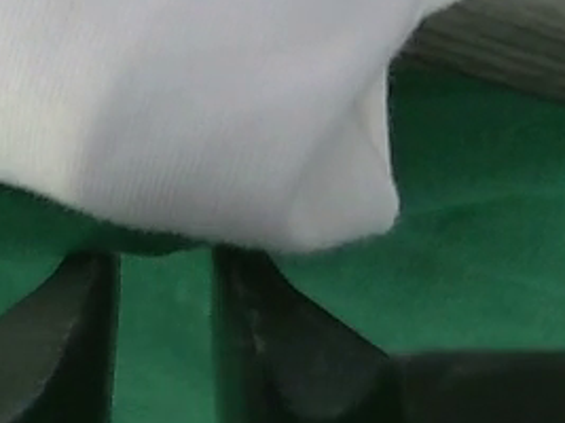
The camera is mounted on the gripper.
Prompt: So how far away from us is the spot at pixel (462, 58) in this picture? Report lengths in cm. Leave out the unit.
Response: 13

Prompt: How distant is the spot at pixel (462, 58) from the spot at pixel (540, 214)? Report lengths in cm. Leave out the unit.
Response: 3

Prompt: Depth-wise, the spot at pixel (73, 233) or the spot at pixel (170, 123): which comes first?
Response: spot at pixel (170, 123)

